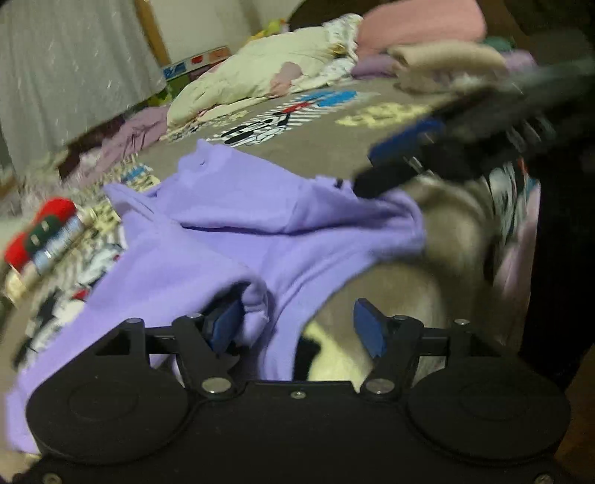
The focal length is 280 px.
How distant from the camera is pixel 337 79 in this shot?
881 millimetres

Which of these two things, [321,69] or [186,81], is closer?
[321,69]

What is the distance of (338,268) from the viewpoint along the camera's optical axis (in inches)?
7.45

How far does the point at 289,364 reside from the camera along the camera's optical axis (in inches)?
5.64

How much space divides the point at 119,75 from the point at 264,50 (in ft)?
3.305

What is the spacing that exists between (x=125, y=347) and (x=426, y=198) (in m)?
0.244

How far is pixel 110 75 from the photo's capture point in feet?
3.859

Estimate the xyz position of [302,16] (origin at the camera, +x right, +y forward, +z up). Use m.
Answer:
(0.017, 1.248, 1.319)

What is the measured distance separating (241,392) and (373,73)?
0.945 m

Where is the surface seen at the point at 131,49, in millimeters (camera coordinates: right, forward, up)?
(-1040, 1171, 1179)

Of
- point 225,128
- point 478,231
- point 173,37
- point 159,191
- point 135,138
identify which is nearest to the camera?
point 478,231

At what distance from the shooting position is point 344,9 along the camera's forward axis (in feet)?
3.378

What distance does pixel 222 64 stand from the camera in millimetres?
1053

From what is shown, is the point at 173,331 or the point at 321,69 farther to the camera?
the point at 321,69

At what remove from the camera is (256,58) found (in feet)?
3.148

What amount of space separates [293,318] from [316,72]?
3.415ft

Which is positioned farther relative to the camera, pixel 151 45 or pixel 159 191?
pixel 151 45

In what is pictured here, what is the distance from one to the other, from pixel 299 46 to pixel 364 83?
1.519ft

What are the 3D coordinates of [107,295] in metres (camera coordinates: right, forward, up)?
(-0.163, 0.191, -0.047)

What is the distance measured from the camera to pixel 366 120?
429mm

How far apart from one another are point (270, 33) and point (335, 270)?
1.815 meters

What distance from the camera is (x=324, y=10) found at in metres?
1.117

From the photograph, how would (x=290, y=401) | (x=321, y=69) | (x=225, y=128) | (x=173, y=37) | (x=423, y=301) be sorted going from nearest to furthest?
(x=290, y=401) → (x=423, y=301) → (x=225, y=128) → (x=321, y=69) → (x=173, y=37)
